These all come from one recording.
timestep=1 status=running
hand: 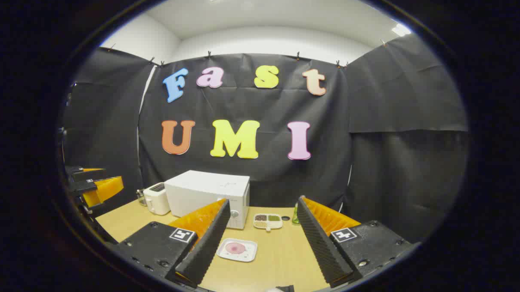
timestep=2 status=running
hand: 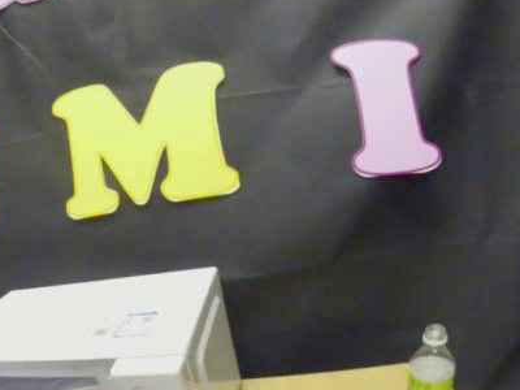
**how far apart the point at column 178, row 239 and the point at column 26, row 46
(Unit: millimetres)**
611

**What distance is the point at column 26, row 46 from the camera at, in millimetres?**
751

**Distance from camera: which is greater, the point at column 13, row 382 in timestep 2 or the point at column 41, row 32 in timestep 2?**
point at column 41, row 32 in timestep 2

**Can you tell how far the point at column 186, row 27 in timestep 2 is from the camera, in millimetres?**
768

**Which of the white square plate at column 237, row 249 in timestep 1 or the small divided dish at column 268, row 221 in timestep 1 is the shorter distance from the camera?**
white square plate

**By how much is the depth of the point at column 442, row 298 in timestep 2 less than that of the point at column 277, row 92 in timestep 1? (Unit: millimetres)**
186

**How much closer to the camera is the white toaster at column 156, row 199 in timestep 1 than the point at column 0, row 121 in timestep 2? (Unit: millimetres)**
240

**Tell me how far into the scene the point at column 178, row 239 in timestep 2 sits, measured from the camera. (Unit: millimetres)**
819

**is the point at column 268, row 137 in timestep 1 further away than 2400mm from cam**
No.

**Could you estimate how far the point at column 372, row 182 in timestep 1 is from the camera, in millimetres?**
661

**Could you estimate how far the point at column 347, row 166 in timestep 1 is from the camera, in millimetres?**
932

